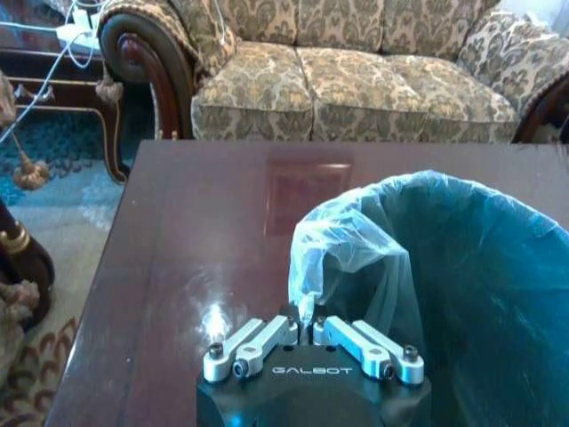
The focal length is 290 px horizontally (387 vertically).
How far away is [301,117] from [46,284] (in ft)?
3.63

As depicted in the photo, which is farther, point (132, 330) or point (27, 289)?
point (27, 289)

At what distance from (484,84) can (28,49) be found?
2217mm

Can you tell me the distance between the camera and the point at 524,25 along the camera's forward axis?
1.57 m

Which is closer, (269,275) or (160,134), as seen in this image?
(269,275)

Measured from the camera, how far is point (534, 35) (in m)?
1.50

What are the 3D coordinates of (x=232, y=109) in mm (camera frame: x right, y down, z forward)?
(-229, -329, 1209)

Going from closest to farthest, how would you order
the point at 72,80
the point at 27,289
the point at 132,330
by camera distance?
1. the point at 132,330
2. the point at 27,289
3. the point at 72,80

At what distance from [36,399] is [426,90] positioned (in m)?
1.85

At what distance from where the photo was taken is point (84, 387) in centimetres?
41.2

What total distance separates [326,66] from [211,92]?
609mm

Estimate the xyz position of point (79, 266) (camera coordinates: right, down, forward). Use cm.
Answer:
(-87.3, 16.3, 120.8)

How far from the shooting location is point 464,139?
1.40 m

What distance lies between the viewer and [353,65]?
1.51 metres

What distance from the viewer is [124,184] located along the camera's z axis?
4.670 feet

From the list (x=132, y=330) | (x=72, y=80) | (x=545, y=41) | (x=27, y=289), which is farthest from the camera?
(x=545, y=41)

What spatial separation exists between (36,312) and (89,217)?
0.39 meters

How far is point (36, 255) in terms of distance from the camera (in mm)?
1026

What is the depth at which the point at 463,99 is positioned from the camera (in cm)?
141.8

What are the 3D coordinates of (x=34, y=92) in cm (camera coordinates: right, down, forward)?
(-107.4, -38.7, 122.5)

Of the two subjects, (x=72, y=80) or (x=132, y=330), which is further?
(x=72, y=80)

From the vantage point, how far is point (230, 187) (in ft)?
2.45

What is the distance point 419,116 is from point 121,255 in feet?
4.17
